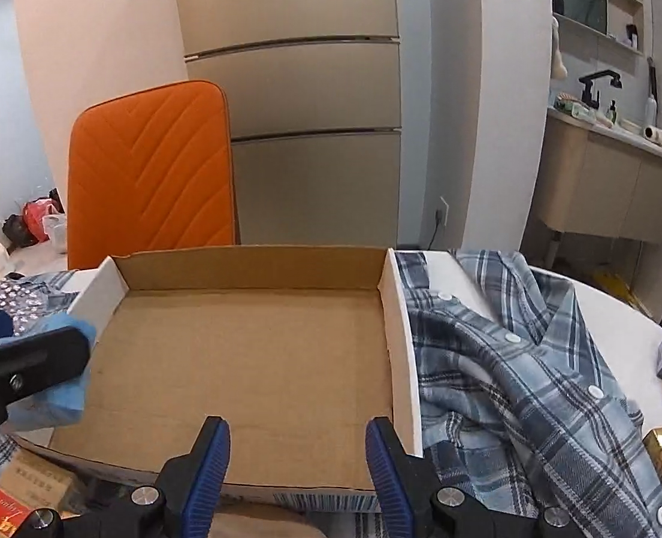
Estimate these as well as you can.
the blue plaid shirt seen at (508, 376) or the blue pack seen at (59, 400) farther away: the blue plaid shirt
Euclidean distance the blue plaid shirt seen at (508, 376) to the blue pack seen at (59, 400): 217 mm
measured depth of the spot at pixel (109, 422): 193 mm
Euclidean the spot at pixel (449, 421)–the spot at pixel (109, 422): 214 mm
